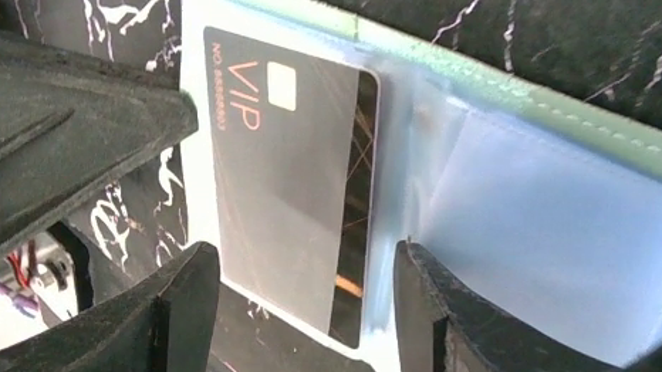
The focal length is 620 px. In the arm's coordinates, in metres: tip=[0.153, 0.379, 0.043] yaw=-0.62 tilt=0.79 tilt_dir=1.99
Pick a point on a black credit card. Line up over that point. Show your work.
Black credit card: at (294, 101)
Where the gripper would land: (341, 229)
Gap right in the picture ≈ -0.014 m
Gap up in the picture ≈ 0.032 m
Picture right, in the arm's axes = (cos(yaw), sin(yaw)) = (cos(-0.62), sin(-0.62)) = (0.814, -0.581)
Picture up, in the arm's axes = (-sin(yaw), cos(yaw)) = (0.581, 0.814)
Move = gap right × picture right + gap up × picture up = -0.014 × (0.814, -0.581) + 0.032 × (0.581, 0.814) = (0.007, 0.034) m
Target = tip + move = (0.153, 0.379) + (0.007, 0.034) = (0.160, 0.413) m
Distance to move = √(0.007² + 0.034²) = 0.035 m
Already lined up (within 0.02 m)? 0.035 ≥ 0.02, so no
